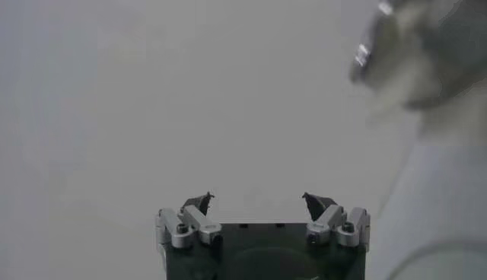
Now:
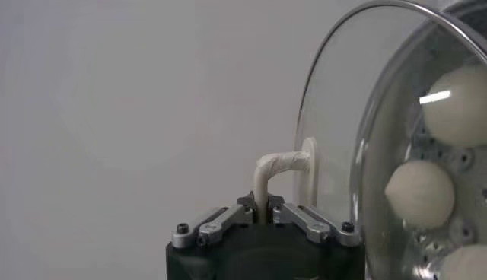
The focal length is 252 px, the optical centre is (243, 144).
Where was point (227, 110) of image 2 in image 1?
out of view
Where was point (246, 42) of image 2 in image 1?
out of view
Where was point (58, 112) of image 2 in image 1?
out of view
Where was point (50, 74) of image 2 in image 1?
out of view
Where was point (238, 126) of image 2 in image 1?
[280, 0]
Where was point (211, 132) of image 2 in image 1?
out of view
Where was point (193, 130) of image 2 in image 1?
out of view
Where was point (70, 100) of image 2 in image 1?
out of view
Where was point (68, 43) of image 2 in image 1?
out of view
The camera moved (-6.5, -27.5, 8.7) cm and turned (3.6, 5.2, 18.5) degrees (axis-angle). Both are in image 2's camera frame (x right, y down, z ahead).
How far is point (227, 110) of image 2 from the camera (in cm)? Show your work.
Same point in image 1: out of view, so can't triangulate
Estimated depth ≈ 54.5 cm
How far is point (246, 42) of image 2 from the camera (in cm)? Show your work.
Same point in image 1: out of view, so can't triangulate
Estimated depth ≈ 58.1 cm
